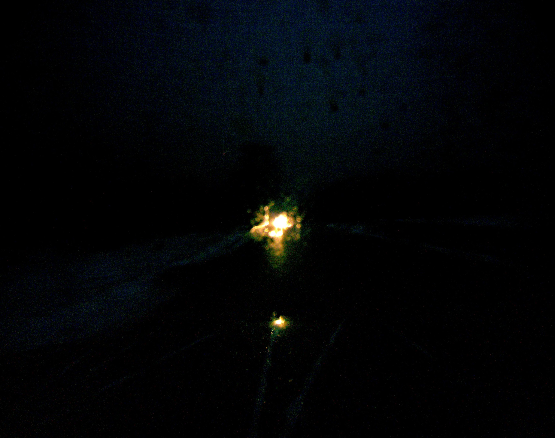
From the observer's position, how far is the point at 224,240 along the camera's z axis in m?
16.7

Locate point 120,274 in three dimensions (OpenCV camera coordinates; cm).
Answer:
(-639, 213, 787)

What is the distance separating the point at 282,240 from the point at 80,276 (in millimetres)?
10469

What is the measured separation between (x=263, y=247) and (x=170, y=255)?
5.41 m

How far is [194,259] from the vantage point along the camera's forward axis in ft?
29.9

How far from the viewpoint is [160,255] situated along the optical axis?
11853mm

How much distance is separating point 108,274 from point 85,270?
1999 mm

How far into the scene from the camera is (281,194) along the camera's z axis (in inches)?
1483

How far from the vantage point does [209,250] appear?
473 inches

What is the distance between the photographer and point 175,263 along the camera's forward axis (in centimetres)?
859

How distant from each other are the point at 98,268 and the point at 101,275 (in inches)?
77.2

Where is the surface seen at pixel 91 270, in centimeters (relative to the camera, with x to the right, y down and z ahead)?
(-838, 222, 875)

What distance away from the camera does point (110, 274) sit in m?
7.81

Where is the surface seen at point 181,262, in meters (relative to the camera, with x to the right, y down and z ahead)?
(-4.24, 1.80, 8.55)

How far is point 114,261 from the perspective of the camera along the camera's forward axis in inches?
422

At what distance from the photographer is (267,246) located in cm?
1165
